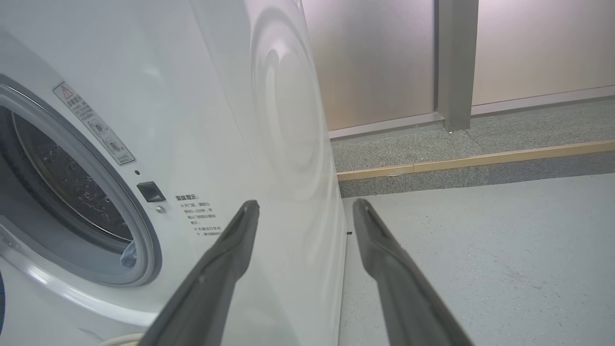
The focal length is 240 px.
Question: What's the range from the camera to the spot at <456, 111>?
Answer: The depth is 948 millimetres.

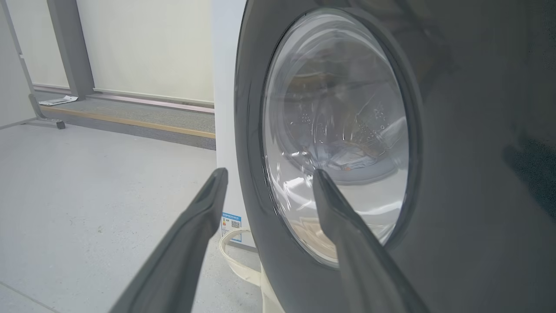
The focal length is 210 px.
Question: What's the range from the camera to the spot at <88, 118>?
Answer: The depth is 1488 millimetres.

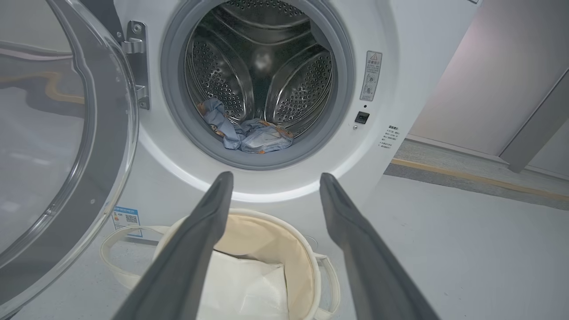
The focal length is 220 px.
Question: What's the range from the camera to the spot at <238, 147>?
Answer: The depth is 511 millimetres.

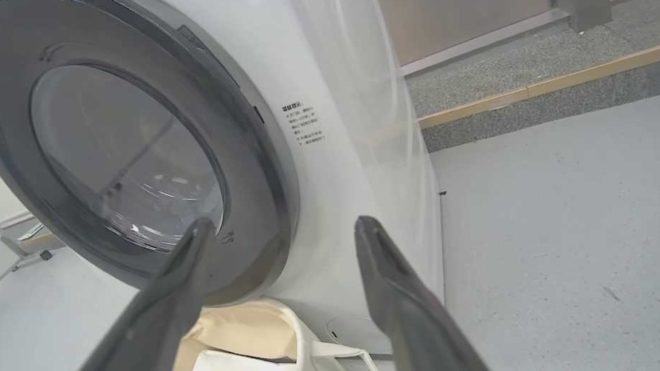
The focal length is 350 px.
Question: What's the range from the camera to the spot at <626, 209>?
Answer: The depth is 679 millimetres.

